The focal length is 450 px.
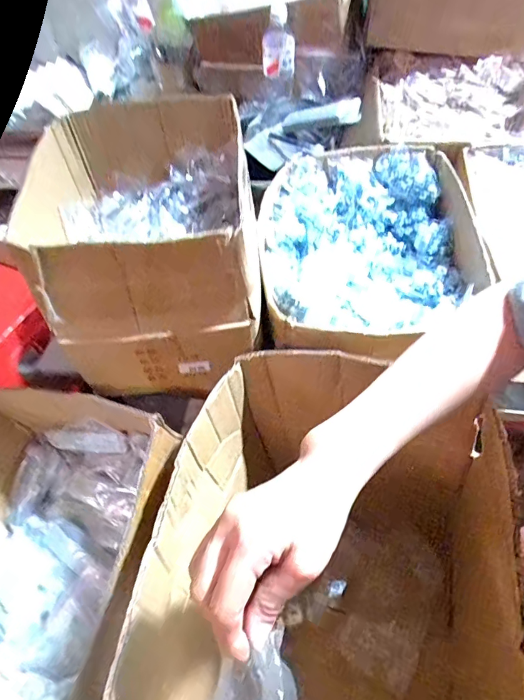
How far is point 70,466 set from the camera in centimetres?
74.2

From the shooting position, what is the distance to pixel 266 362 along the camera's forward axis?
582 mm

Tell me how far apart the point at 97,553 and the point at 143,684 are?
0.234 m

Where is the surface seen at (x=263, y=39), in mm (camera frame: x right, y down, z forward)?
(3, -547, 814)

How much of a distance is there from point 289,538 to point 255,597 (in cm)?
4.6

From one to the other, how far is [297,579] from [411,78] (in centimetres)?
85.0

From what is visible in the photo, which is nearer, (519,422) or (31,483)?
(519,422)

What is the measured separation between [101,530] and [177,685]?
0.264 meters

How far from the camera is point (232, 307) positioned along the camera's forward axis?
0.525 metres

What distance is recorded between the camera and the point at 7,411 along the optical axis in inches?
26.60

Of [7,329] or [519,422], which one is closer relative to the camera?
[519,422]

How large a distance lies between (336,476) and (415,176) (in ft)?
1.724

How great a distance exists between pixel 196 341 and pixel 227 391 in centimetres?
7.1

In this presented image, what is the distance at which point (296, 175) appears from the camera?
715 mm

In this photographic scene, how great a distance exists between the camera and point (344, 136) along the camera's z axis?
81.5 centimetres

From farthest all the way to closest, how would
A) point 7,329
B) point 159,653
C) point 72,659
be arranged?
point 7,329, point 72,659, point 159,653

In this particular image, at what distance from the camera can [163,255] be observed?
481 millimetres

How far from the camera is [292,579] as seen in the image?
0.286 meters

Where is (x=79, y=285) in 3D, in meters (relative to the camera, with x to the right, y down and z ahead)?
(-0.198, -0.069, 0.496)

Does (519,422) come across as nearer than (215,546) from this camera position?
No

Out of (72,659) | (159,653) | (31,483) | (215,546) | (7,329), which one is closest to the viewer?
(215,546)

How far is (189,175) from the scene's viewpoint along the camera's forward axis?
2.145 ft

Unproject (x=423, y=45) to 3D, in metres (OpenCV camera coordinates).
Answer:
(0.355, -0.669, 1.011)
